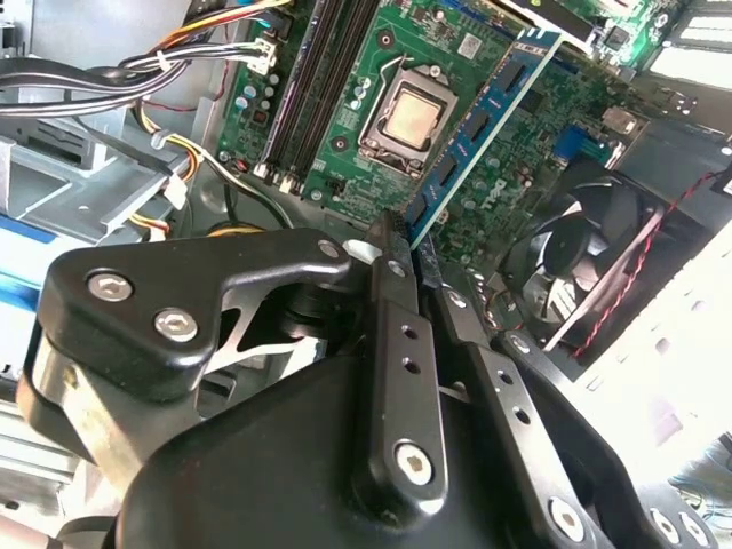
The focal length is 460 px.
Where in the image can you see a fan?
(585, 251)

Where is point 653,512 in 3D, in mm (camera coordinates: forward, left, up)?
(79, -51, -43)

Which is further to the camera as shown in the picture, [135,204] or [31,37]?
[31,37]

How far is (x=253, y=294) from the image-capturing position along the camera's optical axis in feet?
0.318

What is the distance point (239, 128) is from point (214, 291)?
26.5 cm

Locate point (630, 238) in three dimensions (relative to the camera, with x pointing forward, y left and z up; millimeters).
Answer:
(210, -124, 15)

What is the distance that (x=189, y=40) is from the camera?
247 millimetres

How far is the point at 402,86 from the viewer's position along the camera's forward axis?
30.0 centimetres

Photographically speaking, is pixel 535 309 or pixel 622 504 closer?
pixel 622 504

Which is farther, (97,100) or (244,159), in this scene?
(244,159)

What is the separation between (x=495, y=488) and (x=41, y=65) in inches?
10.21

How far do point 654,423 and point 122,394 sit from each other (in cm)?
34.9

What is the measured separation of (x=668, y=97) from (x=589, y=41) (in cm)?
6.0

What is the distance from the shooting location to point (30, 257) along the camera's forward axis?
197mm

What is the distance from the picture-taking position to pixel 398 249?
13.9 centimetres

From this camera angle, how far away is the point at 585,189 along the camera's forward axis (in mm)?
264

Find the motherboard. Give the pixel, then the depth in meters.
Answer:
(366, 149), 0.323 meters

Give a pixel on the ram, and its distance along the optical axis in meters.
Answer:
[480,127], 0.144 meters

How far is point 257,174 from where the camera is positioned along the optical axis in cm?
31.4

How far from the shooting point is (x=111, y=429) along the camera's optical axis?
0.222 feet
